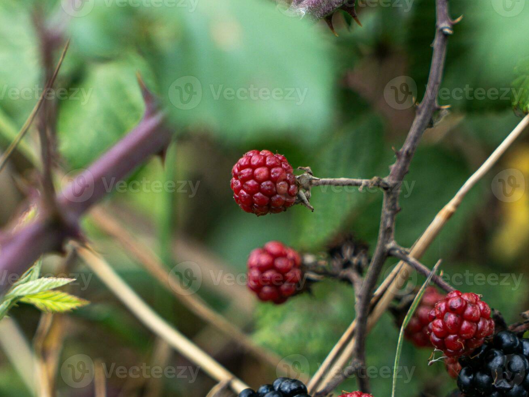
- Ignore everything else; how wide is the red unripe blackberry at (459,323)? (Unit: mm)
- About 14 mm.
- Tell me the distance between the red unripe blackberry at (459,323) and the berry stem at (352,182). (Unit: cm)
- About 3.6 cm.
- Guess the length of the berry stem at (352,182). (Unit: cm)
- About 1.7 cm.
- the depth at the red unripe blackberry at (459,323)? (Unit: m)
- About 0.145 m.
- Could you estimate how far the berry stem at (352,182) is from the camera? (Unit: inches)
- About 5.9 in.
